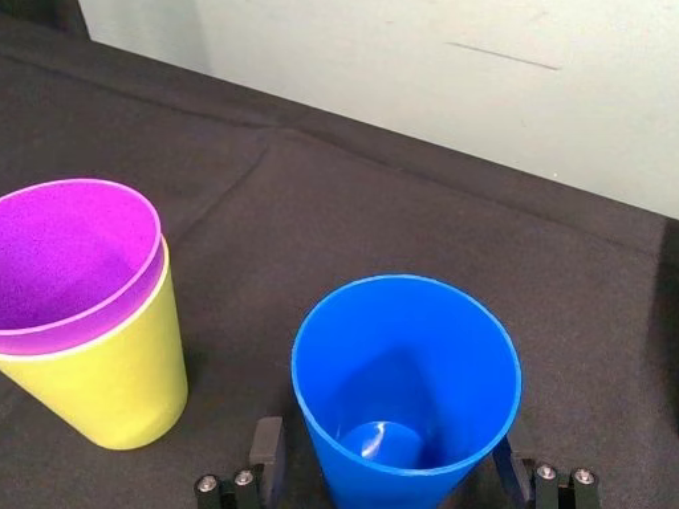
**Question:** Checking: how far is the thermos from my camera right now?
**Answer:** I can't find the thermos in this picture.

**Question:** Any yellow-green cup in view? Reply YES or NO.
**Answer:** YES

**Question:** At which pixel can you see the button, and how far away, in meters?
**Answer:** I can't answer that: there isn't a button in the photo.

